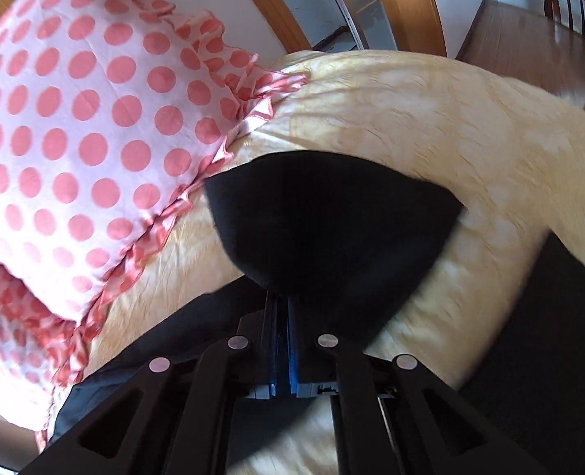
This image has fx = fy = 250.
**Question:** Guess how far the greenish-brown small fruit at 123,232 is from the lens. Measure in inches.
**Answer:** No greenish-brown small fruit in view

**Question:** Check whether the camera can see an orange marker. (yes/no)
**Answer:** No

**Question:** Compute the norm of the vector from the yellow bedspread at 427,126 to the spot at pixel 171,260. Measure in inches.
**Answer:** 8.9

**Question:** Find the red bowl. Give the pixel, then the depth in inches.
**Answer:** Red bowl not found

